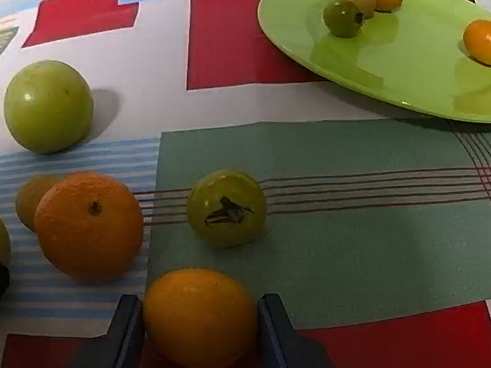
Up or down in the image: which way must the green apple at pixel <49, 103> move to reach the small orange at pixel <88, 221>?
Down
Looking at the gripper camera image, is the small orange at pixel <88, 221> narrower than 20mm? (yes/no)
No
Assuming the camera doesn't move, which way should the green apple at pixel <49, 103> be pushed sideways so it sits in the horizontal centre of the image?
Right
